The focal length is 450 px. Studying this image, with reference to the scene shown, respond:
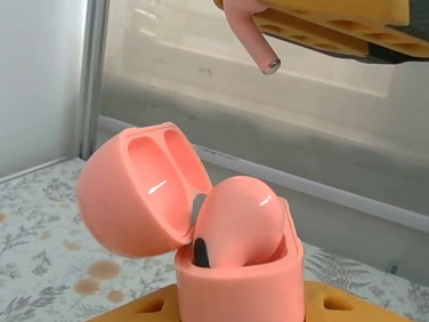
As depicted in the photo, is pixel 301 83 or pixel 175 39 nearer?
pixel 301 83

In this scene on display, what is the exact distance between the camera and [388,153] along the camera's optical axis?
77.1cm

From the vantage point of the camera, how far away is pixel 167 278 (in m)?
0.60

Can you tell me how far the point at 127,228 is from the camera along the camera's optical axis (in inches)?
2.77

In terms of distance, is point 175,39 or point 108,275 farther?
point 175,39

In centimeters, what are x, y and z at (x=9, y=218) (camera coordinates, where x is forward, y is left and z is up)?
(67.1, 29.8, -8.3)

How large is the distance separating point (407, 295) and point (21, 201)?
605mm

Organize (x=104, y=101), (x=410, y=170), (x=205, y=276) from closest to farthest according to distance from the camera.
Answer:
1. (x=205, y=276)
2. (x=410, y=170)
3. (x=104, y=101)

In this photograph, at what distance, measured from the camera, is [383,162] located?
778mm

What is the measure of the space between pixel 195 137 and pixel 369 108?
348mm

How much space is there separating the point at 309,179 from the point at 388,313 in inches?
30.72

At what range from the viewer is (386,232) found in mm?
805

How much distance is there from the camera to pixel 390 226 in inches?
31.46

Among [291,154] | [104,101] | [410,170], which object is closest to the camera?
[410,170]

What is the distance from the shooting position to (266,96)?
836 millimetres

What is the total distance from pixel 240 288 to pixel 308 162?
2.583ft

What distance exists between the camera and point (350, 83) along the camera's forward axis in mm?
767

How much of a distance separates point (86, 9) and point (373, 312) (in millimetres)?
894

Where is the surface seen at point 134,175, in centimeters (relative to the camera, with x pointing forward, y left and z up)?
(6.9, 1.2, -0.2)

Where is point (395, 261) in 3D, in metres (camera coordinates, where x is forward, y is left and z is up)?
(0.809, -0.330, -0.182)

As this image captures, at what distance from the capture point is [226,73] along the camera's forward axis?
33.74 inches

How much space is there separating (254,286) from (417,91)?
75.3cm

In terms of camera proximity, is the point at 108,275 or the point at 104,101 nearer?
the point at 108,275
